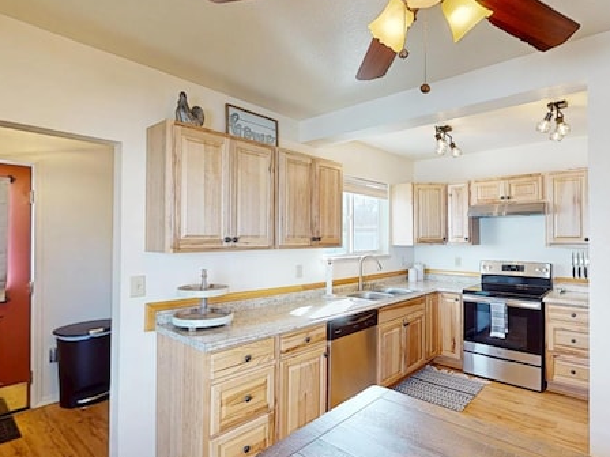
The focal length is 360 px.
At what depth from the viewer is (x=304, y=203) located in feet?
9.43

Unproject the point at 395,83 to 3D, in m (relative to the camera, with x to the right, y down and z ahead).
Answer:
(0.60, -0.95, 2.32)

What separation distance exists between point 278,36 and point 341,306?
6.40 ft

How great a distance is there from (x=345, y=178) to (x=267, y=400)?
2.32 m

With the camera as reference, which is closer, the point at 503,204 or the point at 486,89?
the point at 486,89

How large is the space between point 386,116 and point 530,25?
1.43 m

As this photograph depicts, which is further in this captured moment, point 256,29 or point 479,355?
point 479,355

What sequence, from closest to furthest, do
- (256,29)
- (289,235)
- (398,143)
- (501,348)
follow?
(256,29)
(289,235)
(501,348)
(398,143)

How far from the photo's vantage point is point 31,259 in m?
3.37

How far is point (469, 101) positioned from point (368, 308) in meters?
1.70

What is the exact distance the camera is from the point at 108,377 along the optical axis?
343 centimetres

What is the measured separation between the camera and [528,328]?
3.12 m

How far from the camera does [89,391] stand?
10.9 ft

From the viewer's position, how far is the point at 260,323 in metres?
2.41

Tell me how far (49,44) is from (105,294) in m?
2.37

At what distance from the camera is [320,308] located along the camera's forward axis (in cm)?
289

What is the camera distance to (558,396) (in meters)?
2.96

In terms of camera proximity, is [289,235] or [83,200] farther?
[83,200]

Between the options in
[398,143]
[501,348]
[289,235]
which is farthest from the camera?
[398,143]

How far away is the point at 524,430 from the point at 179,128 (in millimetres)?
3151

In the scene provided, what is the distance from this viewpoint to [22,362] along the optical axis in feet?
10.9

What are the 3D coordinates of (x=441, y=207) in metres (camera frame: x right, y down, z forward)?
(1.64, -0.25, 4.14)

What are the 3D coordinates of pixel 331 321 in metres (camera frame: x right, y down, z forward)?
(0.20, 0.67, 2.59)
